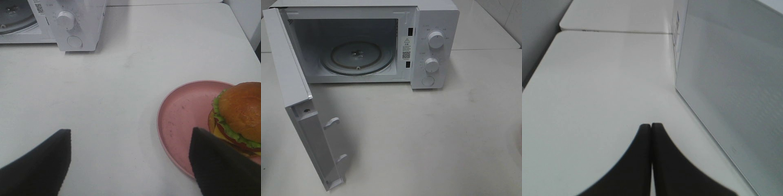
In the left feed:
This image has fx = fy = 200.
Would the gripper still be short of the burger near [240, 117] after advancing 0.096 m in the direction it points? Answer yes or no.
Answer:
yes
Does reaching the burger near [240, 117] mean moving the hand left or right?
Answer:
right
